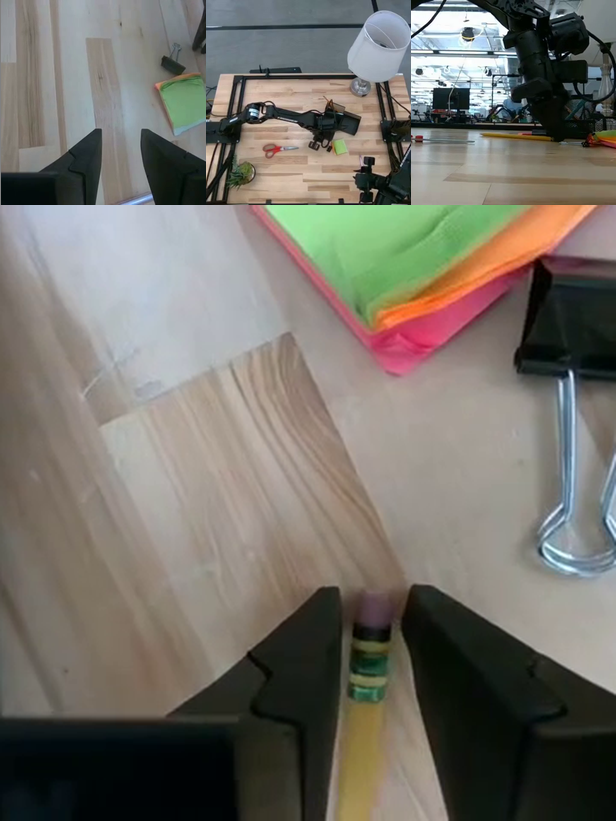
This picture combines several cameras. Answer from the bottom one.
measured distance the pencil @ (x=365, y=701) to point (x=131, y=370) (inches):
3
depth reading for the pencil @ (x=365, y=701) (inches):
4
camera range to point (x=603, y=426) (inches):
3
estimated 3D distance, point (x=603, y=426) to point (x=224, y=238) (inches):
3
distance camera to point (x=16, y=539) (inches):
4
